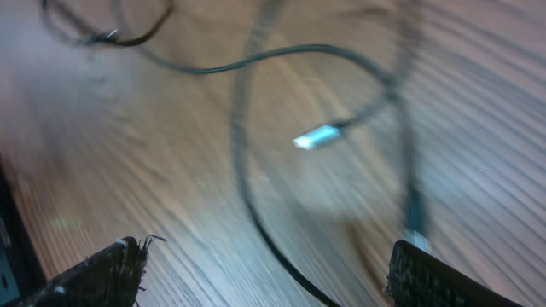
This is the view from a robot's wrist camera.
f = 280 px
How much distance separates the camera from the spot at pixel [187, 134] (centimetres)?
Approx. 25.8 centimetres
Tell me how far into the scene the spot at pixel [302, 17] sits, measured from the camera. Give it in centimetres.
Approx. 22.4 centimetres
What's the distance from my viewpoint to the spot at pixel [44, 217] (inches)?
Approx. 12.8 inches
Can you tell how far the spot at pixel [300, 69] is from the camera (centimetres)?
Approx. 22.2 centimetres
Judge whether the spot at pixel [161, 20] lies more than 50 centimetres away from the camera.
No
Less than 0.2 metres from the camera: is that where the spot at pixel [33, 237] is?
No
